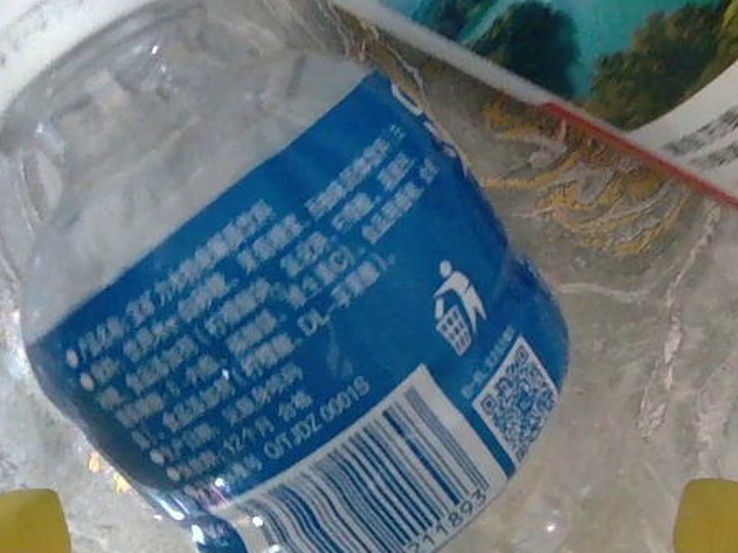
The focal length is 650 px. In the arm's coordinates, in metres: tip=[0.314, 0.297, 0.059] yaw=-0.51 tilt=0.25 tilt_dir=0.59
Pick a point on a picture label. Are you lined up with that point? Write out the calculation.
Picture label: pixel (629, 22)
Going straight down, the gripper lands at: (372, 515)
Gap right in the image ≈ 0.027 m
Gap up in the image ≈ 0.066 m
Image right, in the arm's axes = (cos(yaw), sin(yaw)) = (cos(-0.51), sin(-0.51)) = (0.873, -0.488)
Image up, in the arm's axes = (-sin(yaw), cos(yaw)) = (0.488, 0.873)
Move = gap right × image right + gap up × image up = 0.027 × (0.873, -0.488) + 0.066 × (0.488, 0.873) = (0.056, 0.044) m
Goal = tip + move = (0.314, 0.297) + (0.056, 0.044) = (0.370, 0.341) m
Length of the move = √(0.056² + 0.044²) = 0.071 m
Lined up (within 0.02 m)? 0.071 ≥ 0.02, so no
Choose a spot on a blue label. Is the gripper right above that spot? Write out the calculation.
Blue label: pixel (283, 418)
Going straight down, the gripper lands at: (372, 515)
Gap right in the image ≈ -0.012 m
Gap up in the image ≈ 0.025 m
Image right, in the arm's axes = (cos(yaw), sin(yaw)) = (cos(-0.51), sin(-0.51)) = (0.873, -0.488)
Image up, in the arm's axes = (-sin(yaw), cos(yaw)) = (0.488, 0.873)
Move = gap right × image right + gap up × image up = -0.012 × (0.873, -0.488) + 0.025 × (0.488, 0.873) = (0.002, 0.028) m
Goal = tip + move = (0.314, 0.297) + (0.002, 0.028) = (0.316, 0.325) m
Length of the move = √(0.002² + 0.028²) = 0.028 m
Lined up (within 0.02 m)? 0.028 ≥ 0.02, so no
